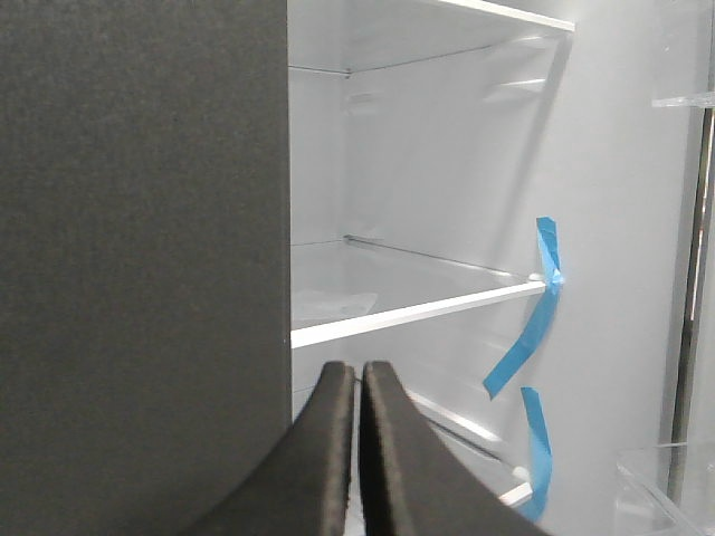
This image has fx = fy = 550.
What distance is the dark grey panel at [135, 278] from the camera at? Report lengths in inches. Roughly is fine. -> Estimated at 9 in.
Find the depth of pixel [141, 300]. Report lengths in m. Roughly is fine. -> The depth is 0.23 m.
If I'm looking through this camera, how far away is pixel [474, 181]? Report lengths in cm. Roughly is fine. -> Roughly 62 cm.
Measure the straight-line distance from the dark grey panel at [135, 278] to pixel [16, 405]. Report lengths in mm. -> 63 mm or so.
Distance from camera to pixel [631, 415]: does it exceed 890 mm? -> No.
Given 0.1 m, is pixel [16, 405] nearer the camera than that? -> No.
